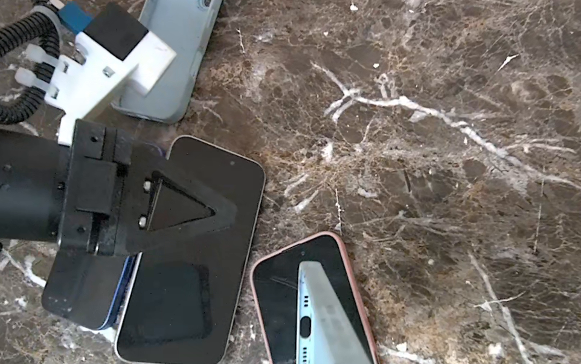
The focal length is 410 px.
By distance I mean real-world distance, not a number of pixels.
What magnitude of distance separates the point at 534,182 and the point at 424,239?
8.6 cm

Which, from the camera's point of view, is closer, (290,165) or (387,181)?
(387,181)

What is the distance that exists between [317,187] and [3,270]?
11.58 inches

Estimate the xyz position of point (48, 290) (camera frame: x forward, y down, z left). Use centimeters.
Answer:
(37.8, 8.6, 19.3)

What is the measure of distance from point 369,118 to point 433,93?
0.05 metres

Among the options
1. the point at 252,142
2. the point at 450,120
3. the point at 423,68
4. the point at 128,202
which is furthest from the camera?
the point at 252,142

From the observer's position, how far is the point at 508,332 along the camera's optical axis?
236 mm

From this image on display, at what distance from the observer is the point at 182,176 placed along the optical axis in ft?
0.95

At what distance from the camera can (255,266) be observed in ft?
1.01

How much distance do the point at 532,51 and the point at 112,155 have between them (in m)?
0.29

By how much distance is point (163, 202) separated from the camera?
0.29 meters

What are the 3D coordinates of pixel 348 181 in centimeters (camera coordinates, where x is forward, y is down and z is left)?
(31.1, 0.0, -4.6)

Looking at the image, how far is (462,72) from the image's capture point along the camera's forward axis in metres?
0.30

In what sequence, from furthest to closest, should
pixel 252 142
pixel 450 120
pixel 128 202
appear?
pixel 252 142
pixel 450 120
pixel 128 202

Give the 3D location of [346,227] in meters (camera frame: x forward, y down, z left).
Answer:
(0.301, 0.032, -0.043)

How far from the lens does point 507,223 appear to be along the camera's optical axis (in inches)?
10.06

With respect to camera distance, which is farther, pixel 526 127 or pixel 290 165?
pixel 290 165

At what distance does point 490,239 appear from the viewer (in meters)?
0.26

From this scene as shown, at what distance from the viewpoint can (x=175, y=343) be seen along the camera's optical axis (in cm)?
31.3

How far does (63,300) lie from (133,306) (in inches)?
3.26

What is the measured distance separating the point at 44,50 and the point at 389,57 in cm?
22.7

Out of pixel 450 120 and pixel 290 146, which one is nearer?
pixel 450 120

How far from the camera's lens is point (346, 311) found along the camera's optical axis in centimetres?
27.4
